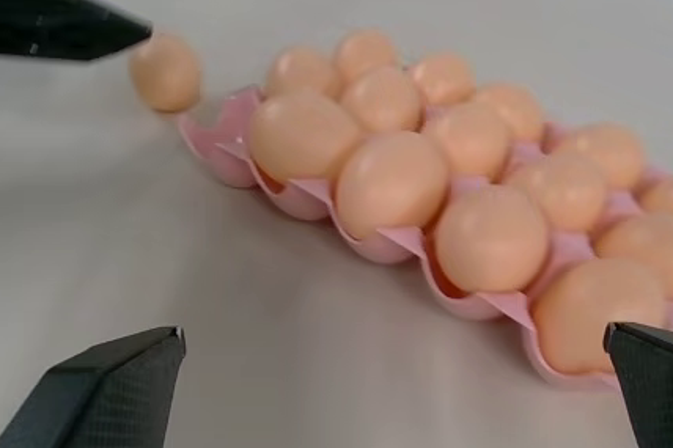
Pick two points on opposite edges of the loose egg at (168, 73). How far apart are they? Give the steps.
Physical span: about 3.5 cm
Endpoints: (138, 96), (194, 55)
Span in pixels = sqrt((194 - 138)^2 + (96 - 55)^2) = 69 px
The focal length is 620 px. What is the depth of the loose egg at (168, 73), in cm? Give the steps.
Distance = focal length * physical span / span in pixels = 620 * 3.5 / 69 = 31.4 cm
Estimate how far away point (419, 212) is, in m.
0.24
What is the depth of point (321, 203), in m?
0.26
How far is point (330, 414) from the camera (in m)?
0.22
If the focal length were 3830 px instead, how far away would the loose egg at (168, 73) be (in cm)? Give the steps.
Distance = focal length * physical span / span in pixels = 3830 * 3.5 / 69 = 194.3 cm
